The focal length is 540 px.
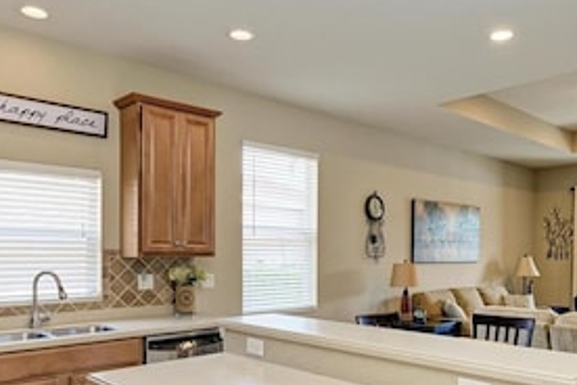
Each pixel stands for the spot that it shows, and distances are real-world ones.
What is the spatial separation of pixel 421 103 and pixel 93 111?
9.44 feet

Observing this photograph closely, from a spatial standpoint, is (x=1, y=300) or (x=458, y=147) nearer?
(x=1, y=300)

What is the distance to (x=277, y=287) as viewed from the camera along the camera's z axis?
17.0 ft

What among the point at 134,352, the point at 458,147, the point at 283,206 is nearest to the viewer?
the point at 134,352

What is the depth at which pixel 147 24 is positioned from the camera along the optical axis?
3.67m

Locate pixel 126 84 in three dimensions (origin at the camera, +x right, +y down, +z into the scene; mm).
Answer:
(-1174, -772, 4325)

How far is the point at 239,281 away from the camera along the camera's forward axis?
4.83 metres

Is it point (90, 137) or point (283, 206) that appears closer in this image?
point (90, 137)

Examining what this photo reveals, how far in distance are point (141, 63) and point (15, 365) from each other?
237 centimetres

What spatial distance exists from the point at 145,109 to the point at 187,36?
1.92 feet

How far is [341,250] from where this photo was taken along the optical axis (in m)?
5.75

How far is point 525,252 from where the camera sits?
8.61 m

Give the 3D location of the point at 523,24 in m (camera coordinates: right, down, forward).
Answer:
(1.48, -1.03, 3.39)

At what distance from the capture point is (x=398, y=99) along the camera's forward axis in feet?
16.8

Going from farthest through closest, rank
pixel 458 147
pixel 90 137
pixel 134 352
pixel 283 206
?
pixel 458 147
pixel 283 206
pixel 90 137
pixel 134 352

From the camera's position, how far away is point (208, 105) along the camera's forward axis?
15.7ft

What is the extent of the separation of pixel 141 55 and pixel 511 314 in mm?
3462

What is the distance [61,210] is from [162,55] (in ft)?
4.33

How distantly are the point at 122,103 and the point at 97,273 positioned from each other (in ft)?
4.04

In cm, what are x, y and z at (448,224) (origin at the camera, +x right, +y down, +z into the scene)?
(215, 45, 705)

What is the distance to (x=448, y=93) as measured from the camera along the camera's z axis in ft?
16.0

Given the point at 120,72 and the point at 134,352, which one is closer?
the point at 134,352

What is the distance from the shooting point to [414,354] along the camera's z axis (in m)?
1.82
